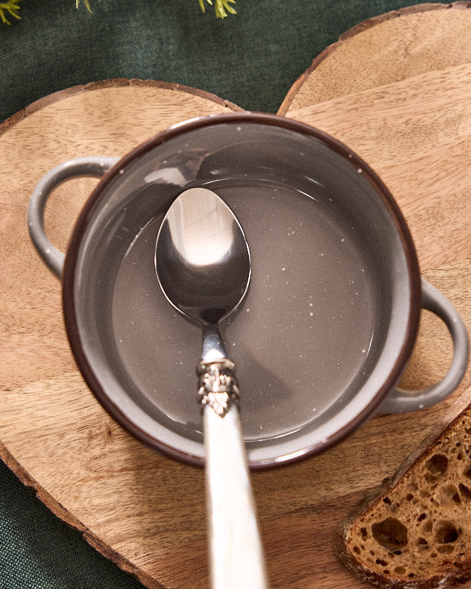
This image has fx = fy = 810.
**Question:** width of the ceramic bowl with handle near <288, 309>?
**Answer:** Roughly 0.184 m

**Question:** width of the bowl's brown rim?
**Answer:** Roughly 0.130 m

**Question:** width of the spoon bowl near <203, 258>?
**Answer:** Roughly 0.038 m

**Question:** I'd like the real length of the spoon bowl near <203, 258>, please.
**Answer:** Roughly 0.055 m

